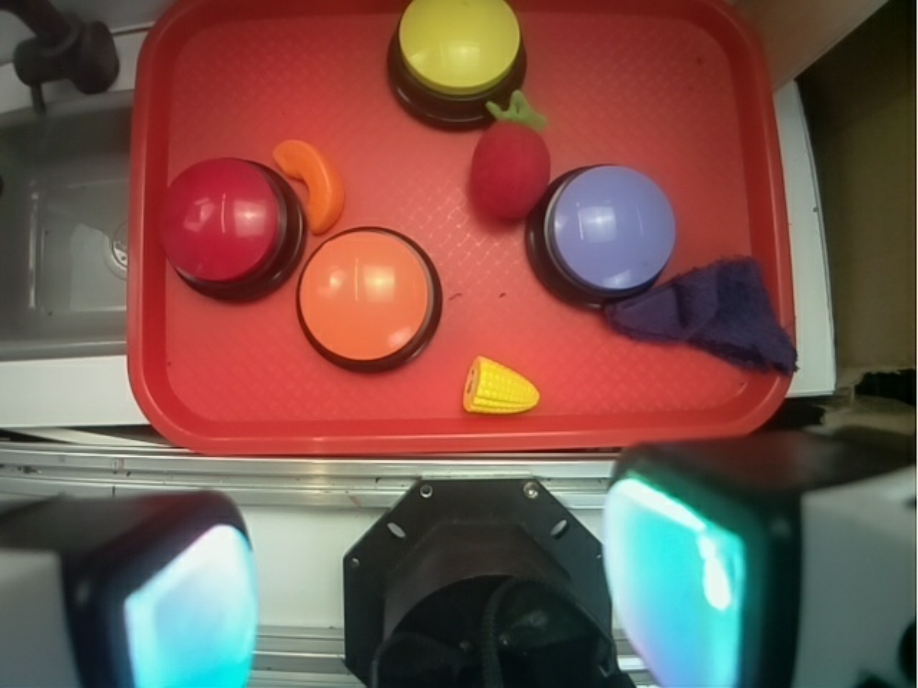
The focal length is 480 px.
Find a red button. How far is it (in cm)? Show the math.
Position in the image: (224, 218)
Edge pixels: (161, 221), (305, 237)
Apparent size = √((305 - 161)² + (237 - 221)²) = 145 px
Real size ≈ 8.1 cm
Depth = focal length · real size / apparent size = 480 · 8.1 / 145 = 26.8 cm
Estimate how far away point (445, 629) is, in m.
0.204
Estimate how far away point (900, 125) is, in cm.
23.9
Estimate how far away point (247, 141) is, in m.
0.294
